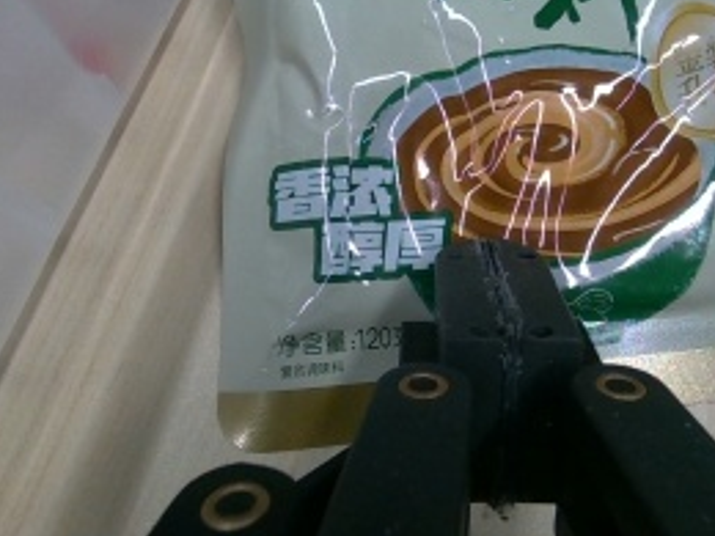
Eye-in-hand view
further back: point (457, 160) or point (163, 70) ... point (163, 70)
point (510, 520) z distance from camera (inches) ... 3.7
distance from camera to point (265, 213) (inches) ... 4.7
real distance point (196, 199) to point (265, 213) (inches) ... 0.6
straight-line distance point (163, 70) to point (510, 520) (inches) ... 4.5
